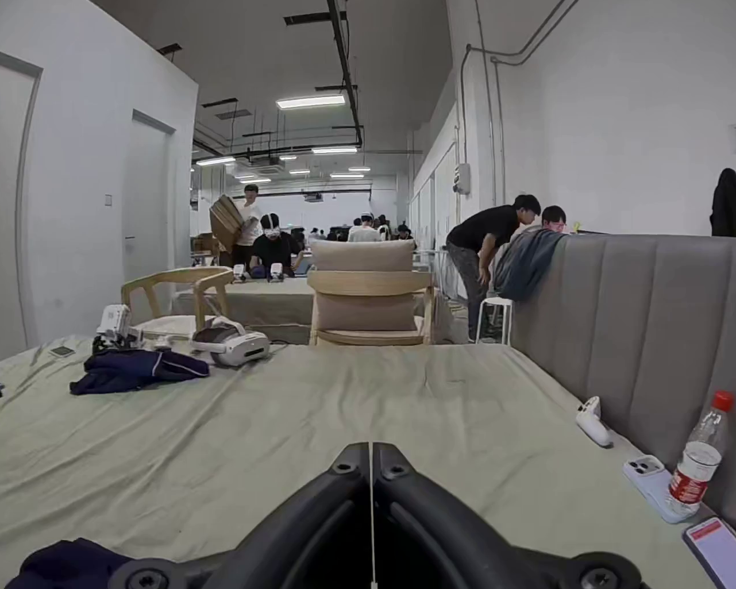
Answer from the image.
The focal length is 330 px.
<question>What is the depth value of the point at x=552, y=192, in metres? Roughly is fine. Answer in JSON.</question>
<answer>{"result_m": 2.9}</answer>
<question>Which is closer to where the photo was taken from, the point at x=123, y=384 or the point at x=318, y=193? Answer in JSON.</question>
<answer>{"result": "point at x=123, y=384"}</answer>
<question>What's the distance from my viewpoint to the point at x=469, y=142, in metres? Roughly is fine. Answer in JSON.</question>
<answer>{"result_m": 3.8}</answer>
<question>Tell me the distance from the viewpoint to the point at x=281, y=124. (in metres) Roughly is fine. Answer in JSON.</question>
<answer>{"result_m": 7.8}</answer>
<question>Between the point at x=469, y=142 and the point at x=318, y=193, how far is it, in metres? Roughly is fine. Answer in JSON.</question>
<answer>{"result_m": 4.2}</answer>
